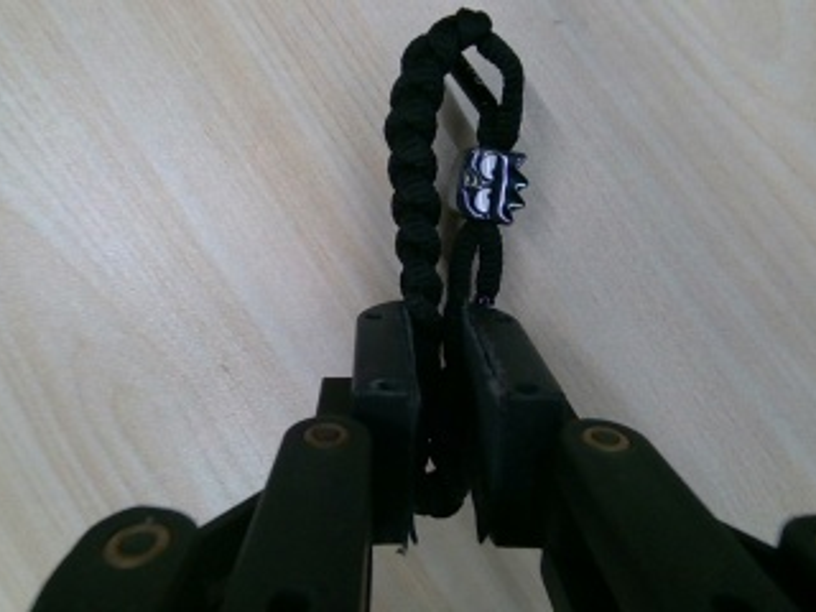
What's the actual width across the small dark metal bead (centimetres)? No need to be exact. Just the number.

1

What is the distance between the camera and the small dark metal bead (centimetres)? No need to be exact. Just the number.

9

